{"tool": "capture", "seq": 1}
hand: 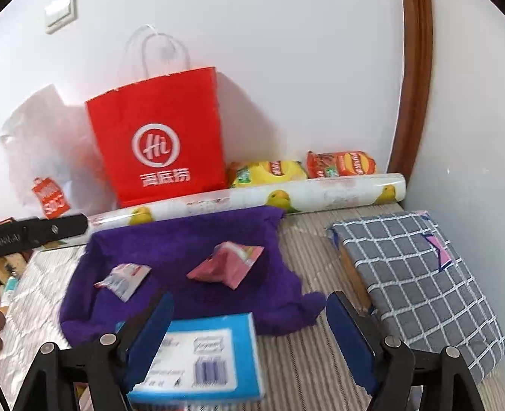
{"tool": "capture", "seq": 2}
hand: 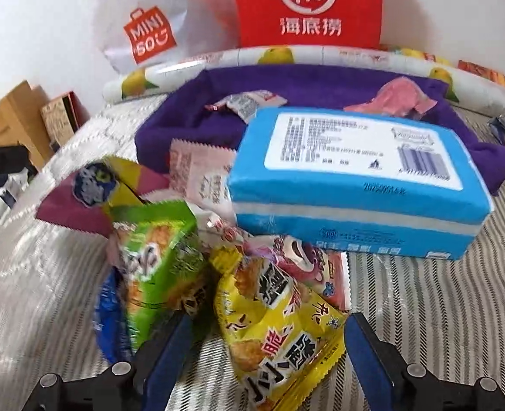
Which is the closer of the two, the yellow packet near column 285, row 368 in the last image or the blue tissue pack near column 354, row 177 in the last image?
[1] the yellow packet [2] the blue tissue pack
[1]
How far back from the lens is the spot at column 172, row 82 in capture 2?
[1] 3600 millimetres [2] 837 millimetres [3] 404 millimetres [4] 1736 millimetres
[3]
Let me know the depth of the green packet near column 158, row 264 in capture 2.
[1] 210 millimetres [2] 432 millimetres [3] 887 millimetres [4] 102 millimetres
[4]
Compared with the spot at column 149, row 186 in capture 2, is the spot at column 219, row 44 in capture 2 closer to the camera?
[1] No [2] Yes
[1]
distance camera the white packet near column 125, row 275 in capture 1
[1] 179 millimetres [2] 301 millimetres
[2]
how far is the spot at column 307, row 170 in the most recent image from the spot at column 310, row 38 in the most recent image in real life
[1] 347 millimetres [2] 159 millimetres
[1]
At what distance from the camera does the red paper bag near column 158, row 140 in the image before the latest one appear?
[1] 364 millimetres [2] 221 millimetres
[1]
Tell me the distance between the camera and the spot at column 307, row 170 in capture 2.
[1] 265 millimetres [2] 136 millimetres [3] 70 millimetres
[2]
